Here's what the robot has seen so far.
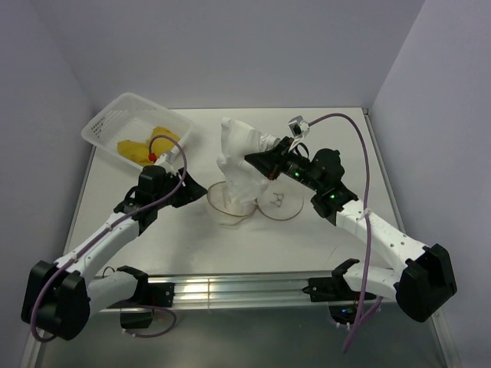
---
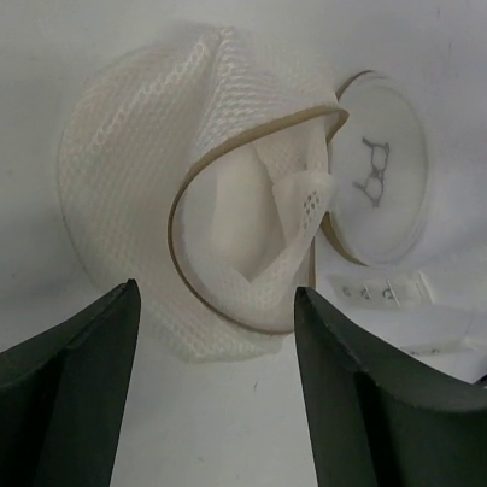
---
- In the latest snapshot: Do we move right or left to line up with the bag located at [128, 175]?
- left
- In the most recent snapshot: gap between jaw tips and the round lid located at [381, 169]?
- 29.5 centimeters
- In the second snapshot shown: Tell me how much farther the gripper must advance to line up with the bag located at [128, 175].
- 10.7 centimeters
